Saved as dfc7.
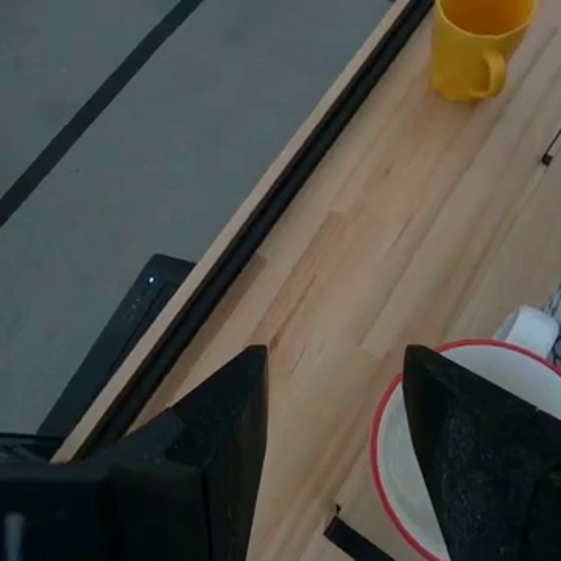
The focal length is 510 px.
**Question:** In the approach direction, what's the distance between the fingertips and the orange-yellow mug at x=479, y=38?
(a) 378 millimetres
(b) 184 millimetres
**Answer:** (a) 378 millimetres

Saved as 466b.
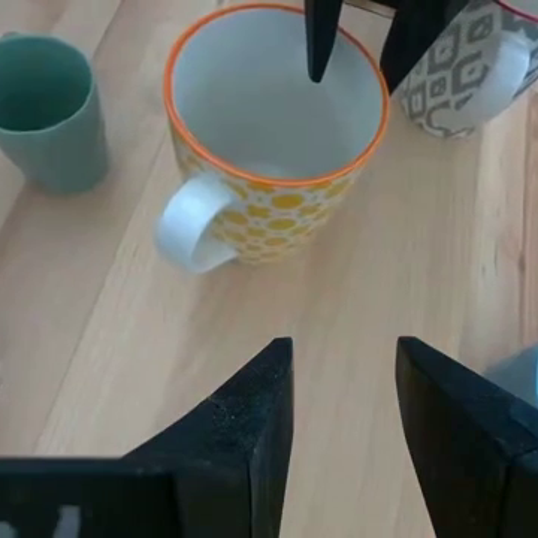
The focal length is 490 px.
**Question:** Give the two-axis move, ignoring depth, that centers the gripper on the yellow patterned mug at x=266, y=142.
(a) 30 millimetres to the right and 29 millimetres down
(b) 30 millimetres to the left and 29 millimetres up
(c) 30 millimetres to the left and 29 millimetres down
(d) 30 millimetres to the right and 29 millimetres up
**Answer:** (b) 30 millimetres to the left and 29 millimetres up

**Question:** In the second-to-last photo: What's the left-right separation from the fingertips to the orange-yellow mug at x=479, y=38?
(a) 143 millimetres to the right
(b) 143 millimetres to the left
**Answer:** (a) 143 millimetres to the right

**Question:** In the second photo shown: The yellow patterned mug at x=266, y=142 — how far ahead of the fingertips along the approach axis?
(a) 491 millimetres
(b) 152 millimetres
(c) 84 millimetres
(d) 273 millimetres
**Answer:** (b) 152 millimetres

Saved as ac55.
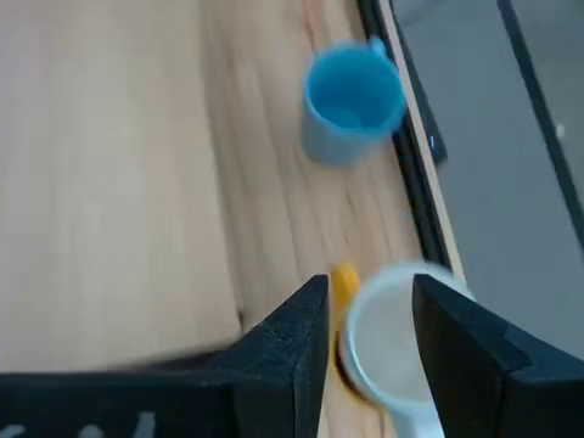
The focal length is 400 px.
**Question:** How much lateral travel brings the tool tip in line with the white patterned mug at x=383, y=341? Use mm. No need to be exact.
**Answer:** 15 millimetres to the right

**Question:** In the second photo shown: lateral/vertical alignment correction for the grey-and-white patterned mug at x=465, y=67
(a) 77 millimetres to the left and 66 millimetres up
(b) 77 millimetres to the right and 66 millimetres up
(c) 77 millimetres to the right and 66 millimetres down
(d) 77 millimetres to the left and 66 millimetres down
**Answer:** (b) 77 millimetres to the right and 66 millimetres up

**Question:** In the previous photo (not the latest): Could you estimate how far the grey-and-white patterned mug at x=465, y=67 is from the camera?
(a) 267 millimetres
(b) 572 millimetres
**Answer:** (a) 267 millimetres

